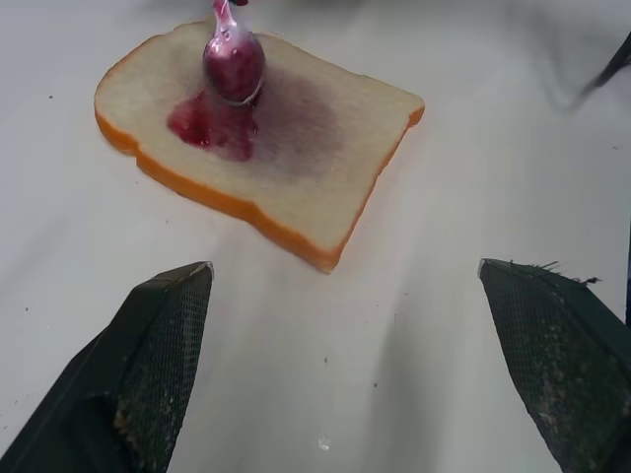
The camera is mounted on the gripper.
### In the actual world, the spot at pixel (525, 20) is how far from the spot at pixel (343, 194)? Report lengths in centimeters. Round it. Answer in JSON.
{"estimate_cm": 22}

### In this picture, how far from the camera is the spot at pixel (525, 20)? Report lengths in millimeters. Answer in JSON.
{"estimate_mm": 265}

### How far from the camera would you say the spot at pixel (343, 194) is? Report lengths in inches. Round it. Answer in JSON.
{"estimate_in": 6}

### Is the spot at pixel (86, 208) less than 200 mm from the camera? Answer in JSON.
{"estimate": true}

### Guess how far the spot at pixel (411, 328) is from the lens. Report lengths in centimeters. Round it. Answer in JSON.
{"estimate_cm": 14}

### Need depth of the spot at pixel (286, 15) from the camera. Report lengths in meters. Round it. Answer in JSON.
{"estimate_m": 0.23}

